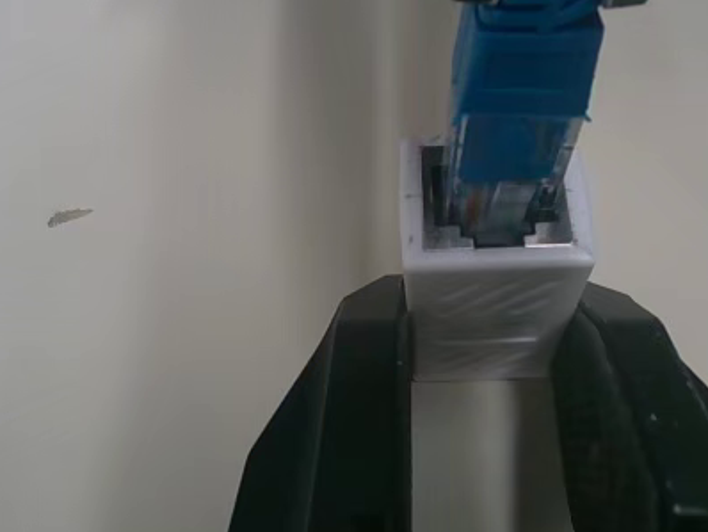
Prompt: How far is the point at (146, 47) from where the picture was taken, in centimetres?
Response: About 14.2cm.

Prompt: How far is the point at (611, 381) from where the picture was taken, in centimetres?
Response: About 7.0cm.

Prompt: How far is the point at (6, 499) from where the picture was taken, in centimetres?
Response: About 9.8cm.

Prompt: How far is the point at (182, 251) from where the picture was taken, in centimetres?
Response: About 11.4cm.

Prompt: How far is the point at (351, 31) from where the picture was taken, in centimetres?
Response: About 14.2cm.

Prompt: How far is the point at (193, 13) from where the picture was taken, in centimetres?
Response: About 14.7cm.

